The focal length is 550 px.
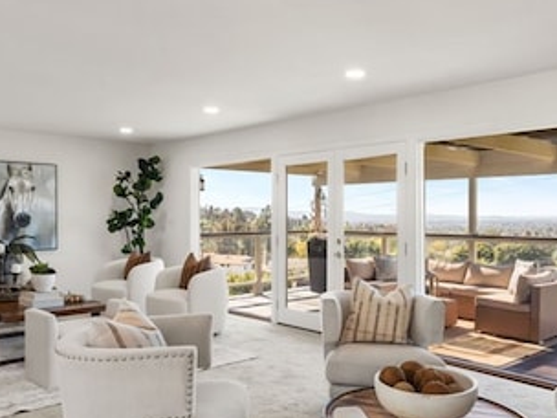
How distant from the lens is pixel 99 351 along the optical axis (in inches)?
78.1

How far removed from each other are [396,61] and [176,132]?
153 inches

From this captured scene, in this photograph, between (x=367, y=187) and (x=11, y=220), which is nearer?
(x=367, y=187)

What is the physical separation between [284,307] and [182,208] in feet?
7.56

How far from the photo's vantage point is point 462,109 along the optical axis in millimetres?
4547

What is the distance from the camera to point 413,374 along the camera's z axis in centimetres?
217

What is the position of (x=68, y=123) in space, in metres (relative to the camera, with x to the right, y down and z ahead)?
(-2.45, -1.00, 6.47)

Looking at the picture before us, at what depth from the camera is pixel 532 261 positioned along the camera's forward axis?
6.62m

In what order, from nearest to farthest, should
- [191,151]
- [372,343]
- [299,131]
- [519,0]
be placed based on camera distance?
[519,0] < [372,343] < [299,131] < [191,151]

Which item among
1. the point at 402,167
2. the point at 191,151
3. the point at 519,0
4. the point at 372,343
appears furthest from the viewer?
the point at 191,151

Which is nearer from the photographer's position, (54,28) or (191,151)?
(54,28)

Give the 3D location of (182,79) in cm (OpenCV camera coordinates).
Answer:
(-76, -103, 439)

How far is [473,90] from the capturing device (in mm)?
4466

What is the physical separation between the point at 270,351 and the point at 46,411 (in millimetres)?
2082

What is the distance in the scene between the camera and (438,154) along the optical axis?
6.55 metres

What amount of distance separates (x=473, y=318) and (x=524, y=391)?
97.5 inches

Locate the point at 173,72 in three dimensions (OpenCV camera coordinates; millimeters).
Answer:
(-797, -1035, 4185)

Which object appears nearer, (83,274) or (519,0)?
(519,0)

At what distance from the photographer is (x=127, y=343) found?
2.14 metres

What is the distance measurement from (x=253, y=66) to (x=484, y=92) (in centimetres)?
189

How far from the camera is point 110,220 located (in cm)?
768

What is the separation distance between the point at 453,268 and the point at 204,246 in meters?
3.38

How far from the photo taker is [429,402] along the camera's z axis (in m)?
1.95
